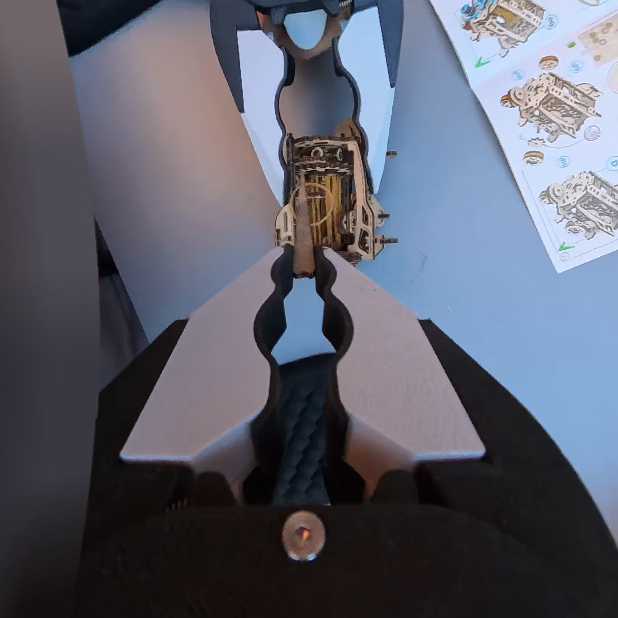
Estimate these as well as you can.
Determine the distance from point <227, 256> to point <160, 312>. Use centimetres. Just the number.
8.9

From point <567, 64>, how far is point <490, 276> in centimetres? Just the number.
15.4

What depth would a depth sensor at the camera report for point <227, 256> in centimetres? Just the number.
32.5

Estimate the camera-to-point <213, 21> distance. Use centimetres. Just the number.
18.1

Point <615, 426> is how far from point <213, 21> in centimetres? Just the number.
38.7

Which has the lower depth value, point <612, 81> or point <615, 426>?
point <612, 81>

